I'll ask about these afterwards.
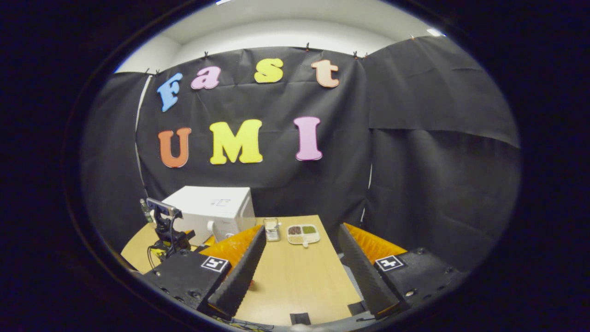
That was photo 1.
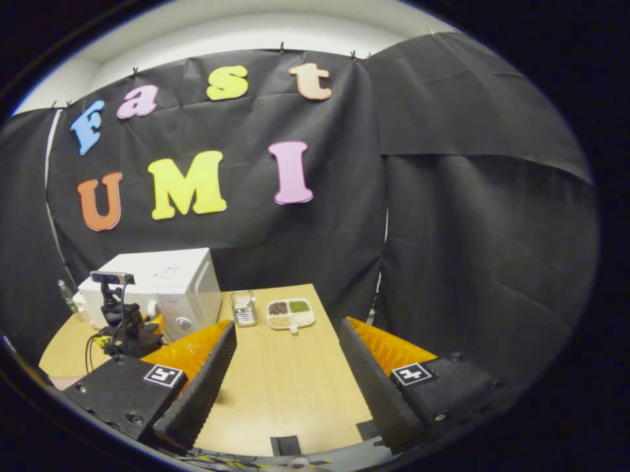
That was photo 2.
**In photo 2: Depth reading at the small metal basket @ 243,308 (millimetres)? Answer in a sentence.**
Looking through the camera, the small metal basket @ 243,308 is about 635 mm away.

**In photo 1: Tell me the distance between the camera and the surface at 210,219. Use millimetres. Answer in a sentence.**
The z-distance from the camera to the surface at 210,219 is 443 mm.

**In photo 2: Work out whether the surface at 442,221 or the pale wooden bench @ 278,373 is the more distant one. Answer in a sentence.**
Of the pair the surface at 442,221 and the pale wooden bench @ 278,373, the one farther out is the surface at 442,221.

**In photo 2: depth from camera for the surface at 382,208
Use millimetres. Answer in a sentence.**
The image puts the surface at 382,208 at a depth of 1008 mm.

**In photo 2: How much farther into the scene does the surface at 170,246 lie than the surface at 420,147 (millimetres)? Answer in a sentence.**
The surface at 170,246 is farther from the camera than the surface at 420,147 by 108 mm.

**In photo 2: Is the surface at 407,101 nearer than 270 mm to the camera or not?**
No.

